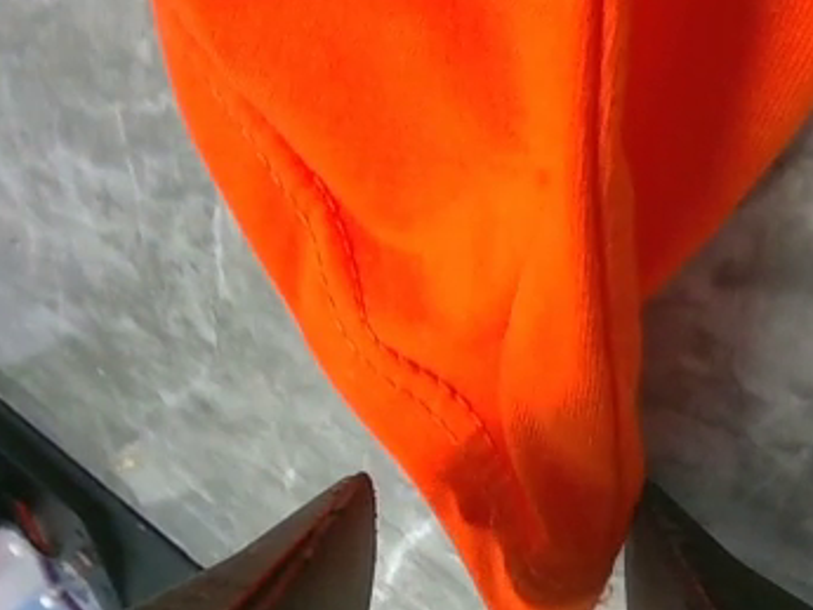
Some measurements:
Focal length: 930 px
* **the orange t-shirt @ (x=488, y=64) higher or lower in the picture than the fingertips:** higher
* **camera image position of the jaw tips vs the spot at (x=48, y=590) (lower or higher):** higher
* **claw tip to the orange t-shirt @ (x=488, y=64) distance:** 6.8 cm
